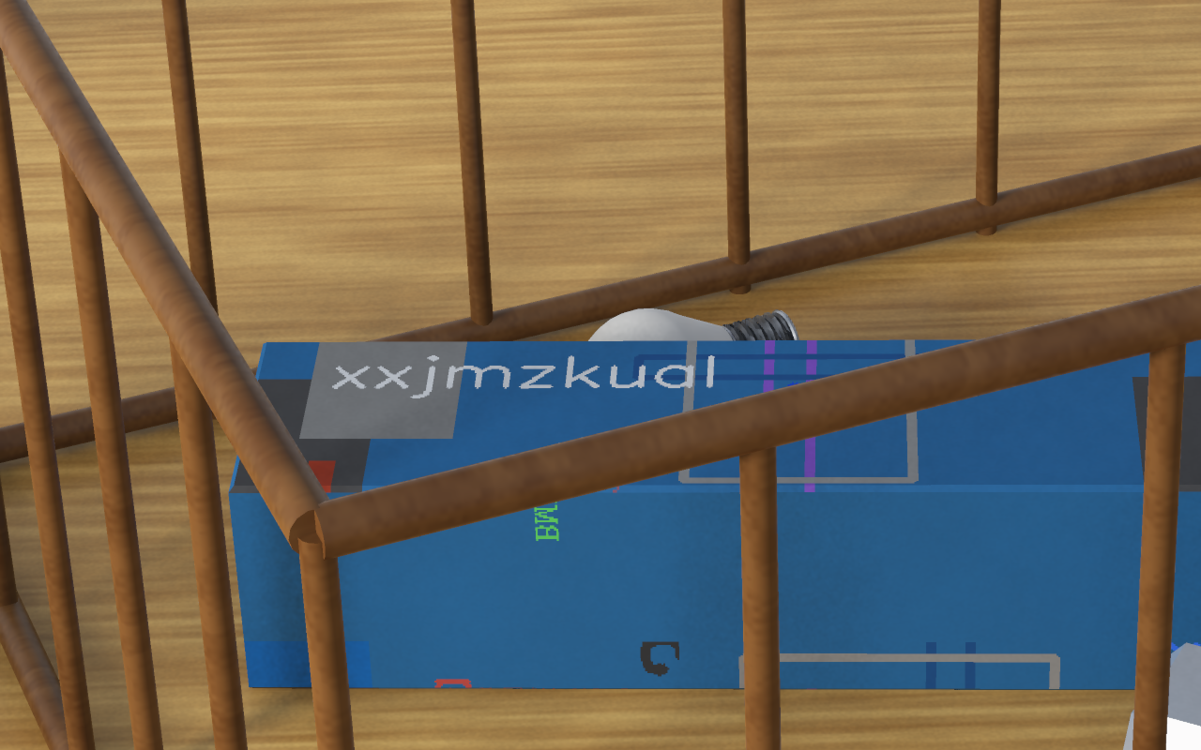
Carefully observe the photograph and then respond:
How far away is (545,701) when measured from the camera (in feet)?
2.063

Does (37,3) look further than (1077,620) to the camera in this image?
Yes

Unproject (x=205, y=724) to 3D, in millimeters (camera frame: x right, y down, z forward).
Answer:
(-62, 55, 627)

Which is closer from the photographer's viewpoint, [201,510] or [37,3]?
[201,510]

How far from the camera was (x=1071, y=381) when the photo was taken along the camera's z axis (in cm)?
63.0

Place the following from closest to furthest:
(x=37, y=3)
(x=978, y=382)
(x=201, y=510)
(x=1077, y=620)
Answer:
(x=978, y=382), (x=201, y=510), (x=1077, y=620), (x=37, y=3)

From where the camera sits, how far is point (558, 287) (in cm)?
73.5

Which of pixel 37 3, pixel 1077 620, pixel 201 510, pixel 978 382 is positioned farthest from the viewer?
pixel 37 3

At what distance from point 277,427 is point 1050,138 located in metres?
0.372

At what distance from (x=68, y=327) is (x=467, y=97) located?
0.308ft

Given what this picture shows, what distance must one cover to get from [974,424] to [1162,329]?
17.9 centimetres

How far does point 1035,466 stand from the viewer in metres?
0.610

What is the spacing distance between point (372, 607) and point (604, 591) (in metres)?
0.037

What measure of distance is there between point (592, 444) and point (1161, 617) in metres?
0.081

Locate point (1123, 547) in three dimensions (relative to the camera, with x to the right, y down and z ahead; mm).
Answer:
(80, 27, 610)

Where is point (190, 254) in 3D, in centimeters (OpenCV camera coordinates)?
(-7.0, -2.1, 68.4)

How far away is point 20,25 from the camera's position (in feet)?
1.673

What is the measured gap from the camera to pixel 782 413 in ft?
1.406

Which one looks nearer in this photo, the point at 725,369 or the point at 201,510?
the point at 201,510

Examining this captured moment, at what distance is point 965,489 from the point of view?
60.6cm

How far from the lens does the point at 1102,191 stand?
749mm

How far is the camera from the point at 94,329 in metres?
0.508

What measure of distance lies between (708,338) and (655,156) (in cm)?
10.3
